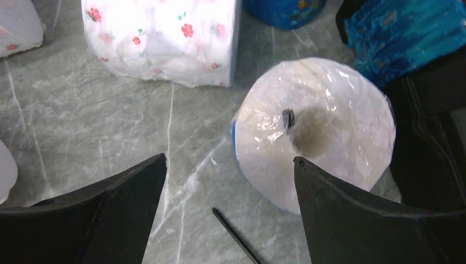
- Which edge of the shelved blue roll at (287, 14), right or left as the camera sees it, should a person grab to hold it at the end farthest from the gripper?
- Right.
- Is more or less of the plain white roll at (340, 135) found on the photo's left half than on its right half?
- Less.
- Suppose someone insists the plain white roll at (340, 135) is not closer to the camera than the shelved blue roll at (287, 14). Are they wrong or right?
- Wrong.
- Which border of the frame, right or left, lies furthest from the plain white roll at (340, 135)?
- Left.
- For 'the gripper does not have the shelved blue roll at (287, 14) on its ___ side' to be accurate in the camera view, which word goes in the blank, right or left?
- Left.
